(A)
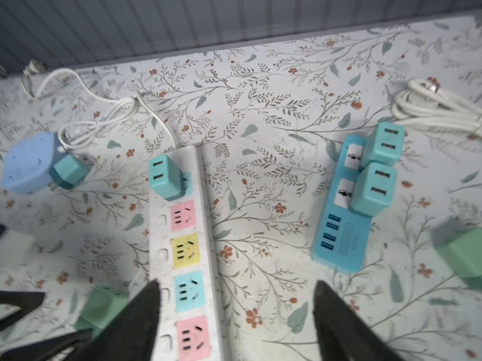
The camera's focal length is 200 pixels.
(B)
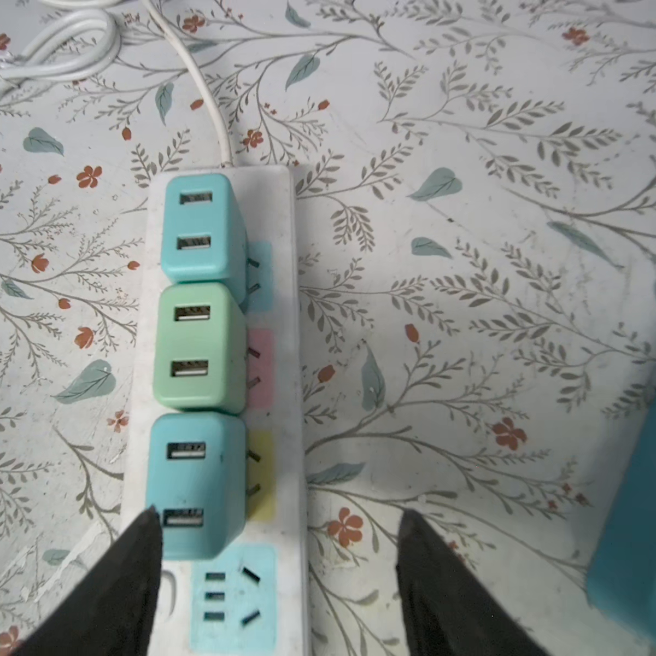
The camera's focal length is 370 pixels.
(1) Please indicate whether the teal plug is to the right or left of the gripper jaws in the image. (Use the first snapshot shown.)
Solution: right
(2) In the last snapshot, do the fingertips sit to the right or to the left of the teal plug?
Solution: right
